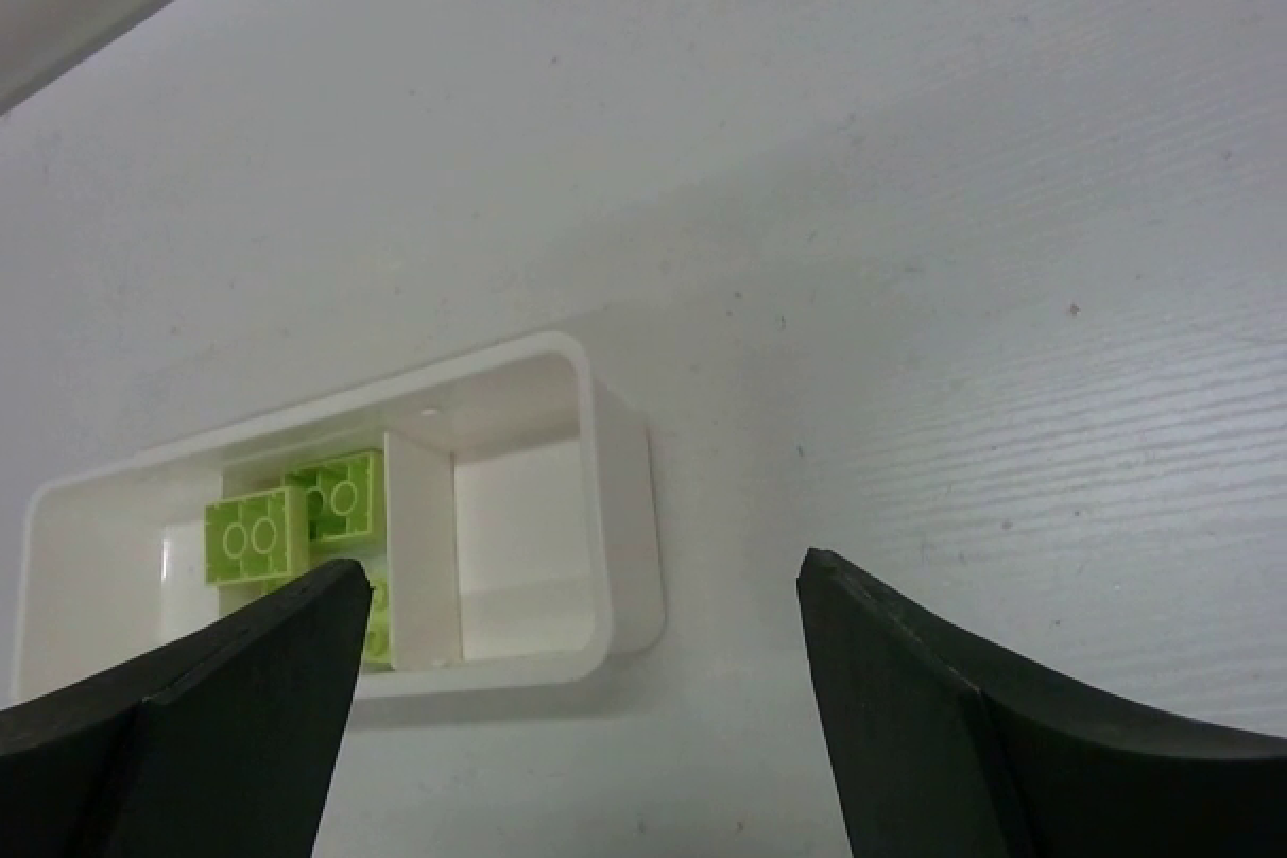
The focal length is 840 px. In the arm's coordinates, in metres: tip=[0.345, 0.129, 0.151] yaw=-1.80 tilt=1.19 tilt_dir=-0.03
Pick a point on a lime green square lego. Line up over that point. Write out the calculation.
Lime green square lego: at (255, 532)
Going straight down, the gripper lands at: (790, 622)
Gap right in the picture ~ -0.179 m
Gap up in the picture ~ 0.038 m
Picture right, in the arm's axes = (cos(yaw), sin(yaw)) = (cos(-1.80), sin(-1.80)) = (-0.227, -0.974)
Picture up, in the arm's axes = (-sin(yaw), cos(yaw)) = (0.974, -0.227)
Move = gap right * picture right + gap up * picture up = -0.179 * (-0.227, -0.974) + 0.038 * (0.974, -0.227) = (0.078, 0.166) m
Goal = tip + move = (0.345, 0.129) + (0.078, 0.166) = (0.423, 0.295) m
Length of the move = sqrt(0.078**2 + 0.166**2) = 0.183 m
Lined up to begin with (within 0.02 m)? 0.183 >= 0.02, so no
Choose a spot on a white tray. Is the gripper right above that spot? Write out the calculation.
White tray: at (519, 559)
Going straight down, the gripper lands at: (790, 622)
Gap right in the picture ~ -0.096 m
Gap up in the picture ~ 0.027 m
Picture right, in the arm's axes = (cos(yaw), sin(yaw)) = (cos(-1.80), sin(-1.80)) = (-0.227, -0.974)
Picture up, in the arm's axes = (-sin(yaw), cos(yaw)) = (0.974, -0.227)
Move = gap right * picture right + gap up * picture up = -0.096 * (-0.227, -0.974) + 0.027 * (0.974, -0.227) = (0.048, 0.087) m
Goal = tip + move = (0.345, 0.129) + (0.048, 0.087) = (0.393, 0.216) m
Length of the move = sqrt(0.048**2 + 0.087**2) = 0.099 m
Lined up (within 0.02 m)? 0.099 >= 0.02, so no
